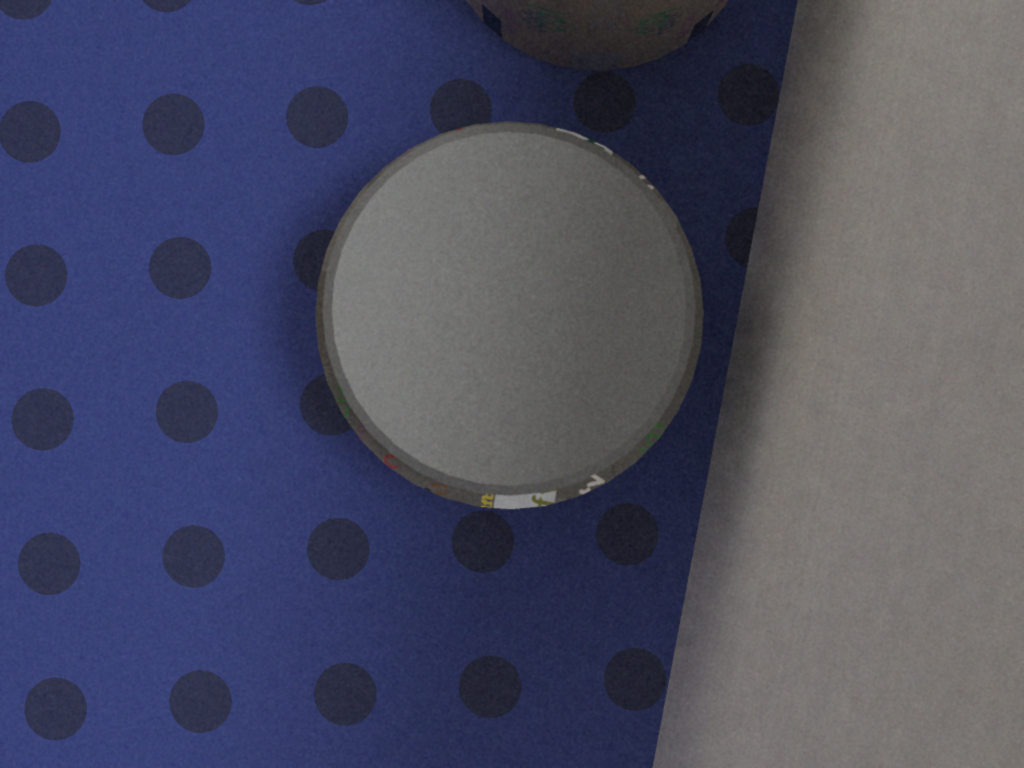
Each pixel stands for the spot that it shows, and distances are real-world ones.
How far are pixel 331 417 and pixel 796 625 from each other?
0.207m

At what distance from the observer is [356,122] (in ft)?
1.644

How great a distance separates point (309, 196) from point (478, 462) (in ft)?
0.402

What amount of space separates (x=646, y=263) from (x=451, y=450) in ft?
0.172

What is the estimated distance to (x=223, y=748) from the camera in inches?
19.56

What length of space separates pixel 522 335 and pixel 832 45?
0.277 feet

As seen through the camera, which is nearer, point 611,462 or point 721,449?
point 611,462

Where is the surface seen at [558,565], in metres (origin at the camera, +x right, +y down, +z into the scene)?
(0.011, 0.044, 0.498)

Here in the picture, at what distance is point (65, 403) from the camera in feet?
1.638

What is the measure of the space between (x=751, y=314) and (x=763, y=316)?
0.086ft

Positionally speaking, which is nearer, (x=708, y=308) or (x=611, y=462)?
(x=611, y=462)

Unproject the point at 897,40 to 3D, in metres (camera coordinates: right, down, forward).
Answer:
(0.060, -0.054, 0.324)

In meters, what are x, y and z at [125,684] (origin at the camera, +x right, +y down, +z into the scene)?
(-0.093, 0.072, 0.497)

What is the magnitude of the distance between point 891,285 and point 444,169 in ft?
0.455

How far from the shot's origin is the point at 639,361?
40.3 cm

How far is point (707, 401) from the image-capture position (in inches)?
19.64

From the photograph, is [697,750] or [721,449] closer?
[697,750]

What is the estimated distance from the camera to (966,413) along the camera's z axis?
221mm

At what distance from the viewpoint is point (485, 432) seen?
403 millimetres

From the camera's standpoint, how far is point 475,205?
40.4 cm

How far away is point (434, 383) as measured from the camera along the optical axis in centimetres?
40.3
